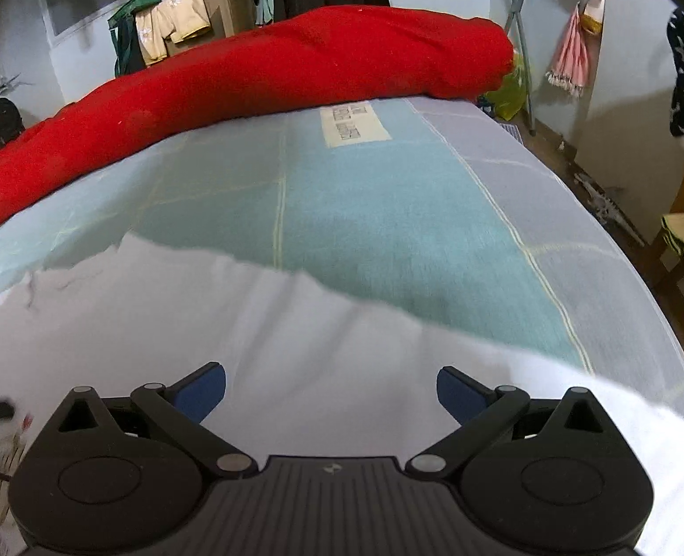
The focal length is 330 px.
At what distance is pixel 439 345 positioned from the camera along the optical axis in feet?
0.593

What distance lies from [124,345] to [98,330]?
0.035 meters

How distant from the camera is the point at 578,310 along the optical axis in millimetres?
191

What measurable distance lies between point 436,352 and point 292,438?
0.298 ft

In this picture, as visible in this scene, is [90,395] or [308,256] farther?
[308,256]

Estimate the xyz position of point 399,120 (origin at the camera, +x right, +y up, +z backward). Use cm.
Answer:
(7.7, 20.9, -39.9)

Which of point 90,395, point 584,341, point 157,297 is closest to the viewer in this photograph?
point 90,395

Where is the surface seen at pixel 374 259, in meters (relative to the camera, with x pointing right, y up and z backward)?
(0.023, 0.013, -0.233)

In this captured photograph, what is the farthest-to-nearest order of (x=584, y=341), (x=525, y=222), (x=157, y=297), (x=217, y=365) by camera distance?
(x=525, y=222) → (x=157, y=297) → (x=584, y=341) → (x=217, y=365)

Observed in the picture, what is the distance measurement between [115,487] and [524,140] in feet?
6.587

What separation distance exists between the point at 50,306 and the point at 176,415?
0.273 metres

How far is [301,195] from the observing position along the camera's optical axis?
293 millimetres

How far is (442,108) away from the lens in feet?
1.450

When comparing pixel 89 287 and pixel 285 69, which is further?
pixel 285 69

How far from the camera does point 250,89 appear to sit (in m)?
0.408

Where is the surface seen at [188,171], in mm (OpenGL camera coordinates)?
(-182, 128, -350)

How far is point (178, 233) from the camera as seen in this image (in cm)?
27.1

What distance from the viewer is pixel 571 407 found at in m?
0.067

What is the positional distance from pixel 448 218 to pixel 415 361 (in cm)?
13.7

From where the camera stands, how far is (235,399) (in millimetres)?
163

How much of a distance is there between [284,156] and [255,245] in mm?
146

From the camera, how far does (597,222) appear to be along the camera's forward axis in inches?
11.29

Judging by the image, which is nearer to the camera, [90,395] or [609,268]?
[90,395]
